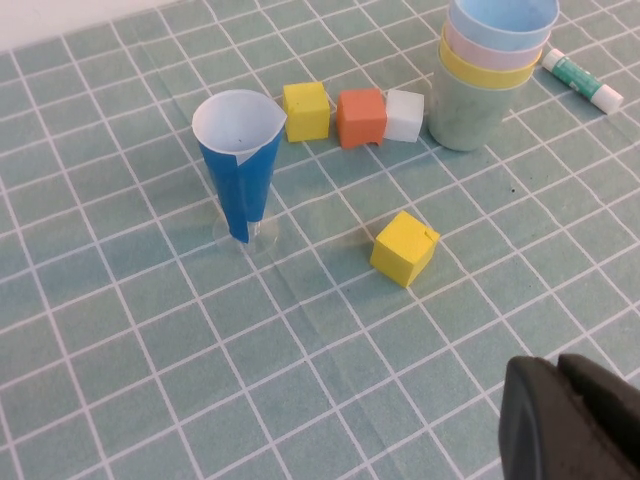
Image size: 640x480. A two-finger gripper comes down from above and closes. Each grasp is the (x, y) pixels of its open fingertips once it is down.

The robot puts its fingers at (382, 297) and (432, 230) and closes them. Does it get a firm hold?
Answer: Yes

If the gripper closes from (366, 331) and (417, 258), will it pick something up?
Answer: No

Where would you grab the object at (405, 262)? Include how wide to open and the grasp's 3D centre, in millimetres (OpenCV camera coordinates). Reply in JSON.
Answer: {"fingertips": [[372, 237], [431, 280]], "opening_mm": 58, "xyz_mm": [62, 9, 472]}

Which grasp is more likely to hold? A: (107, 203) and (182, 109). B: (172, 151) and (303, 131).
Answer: B

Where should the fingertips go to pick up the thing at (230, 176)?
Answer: [[180, 154], [301, 147]]

